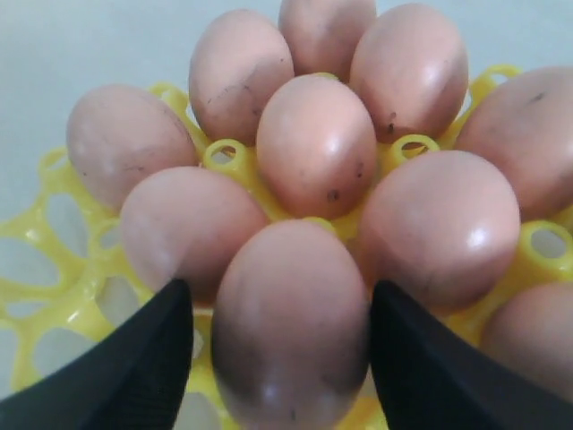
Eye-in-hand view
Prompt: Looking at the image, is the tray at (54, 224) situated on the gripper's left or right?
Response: left

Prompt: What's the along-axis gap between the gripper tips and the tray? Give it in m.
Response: ~0.088 m

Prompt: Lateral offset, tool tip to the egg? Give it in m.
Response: right: 0.002 m

